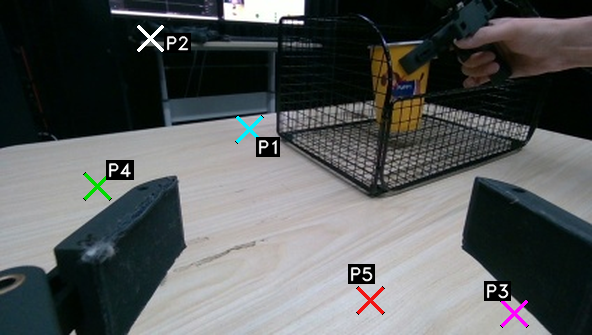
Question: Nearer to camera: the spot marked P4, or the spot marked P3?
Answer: The spot marked P3.

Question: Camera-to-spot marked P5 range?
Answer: Roughly 18.9cm.

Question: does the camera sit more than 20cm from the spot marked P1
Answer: Yes.

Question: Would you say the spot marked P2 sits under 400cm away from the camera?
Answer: Yes.

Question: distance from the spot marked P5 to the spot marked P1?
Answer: Roughly 36.3cm.

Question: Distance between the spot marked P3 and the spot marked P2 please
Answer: Roughly 189.5cm.

